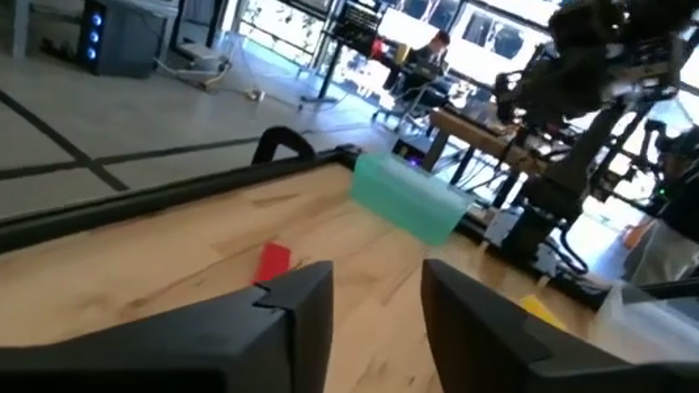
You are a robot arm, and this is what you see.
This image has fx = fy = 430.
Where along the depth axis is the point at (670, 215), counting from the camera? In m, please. Its depth is about 2.03 metres.
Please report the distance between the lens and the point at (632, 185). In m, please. The depth is 2.13 metres.
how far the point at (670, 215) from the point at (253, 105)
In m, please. About 3.12 metres, straight-line.
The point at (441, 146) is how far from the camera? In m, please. Maybe 2.01 metres.
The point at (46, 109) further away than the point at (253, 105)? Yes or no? no
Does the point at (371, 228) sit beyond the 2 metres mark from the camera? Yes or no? no
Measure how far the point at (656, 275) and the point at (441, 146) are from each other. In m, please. Around 1.26 metres.
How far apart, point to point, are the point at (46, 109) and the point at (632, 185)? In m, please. They're about 3.11 metres apart.
